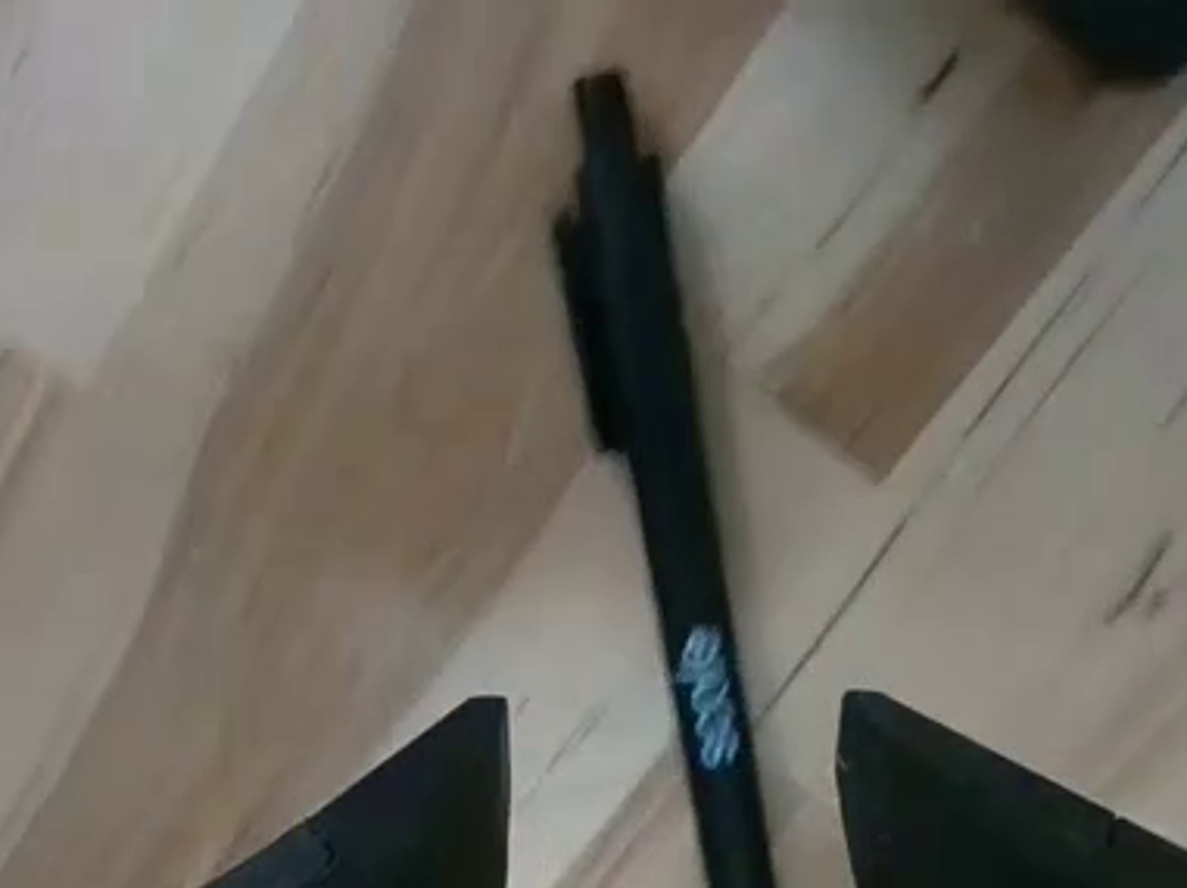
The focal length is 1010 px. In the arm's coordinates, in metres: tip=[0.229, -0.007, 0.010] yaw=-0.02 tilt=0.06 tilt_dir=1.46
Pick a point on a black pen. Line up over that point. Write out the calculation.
Black pen: pixel (680, 609)
Going straight down, the gripper lands at: (677, 670)
Error right in the image ≈ 0.000 m
Error up in the image ≈ 0.008 m
Image right, in the arm's axes = (cos(yaw), sin(yaw)) = (cos(-0.02), sin(-0.02)) = (1.000, -0.020)
Image up, in the arm's axes = (-sin(yaw), cos(yaw)) = (0.020, 1.000)
Move = error right × image right + error up × image up = 0.000 × (1.000, -0.020) + 0.008 × (0.020, 1.000) = (0.000, 0.008) m
Goal = tip + move = (0.229, -0.007) + (0.000, 0.008) = (0.229, 0.001) m
Distance to move = √(0.000² + 0.008²) = 0.008 m
Lined up before moving (within 0.02 m)? 0.008 < 0.02, so yes
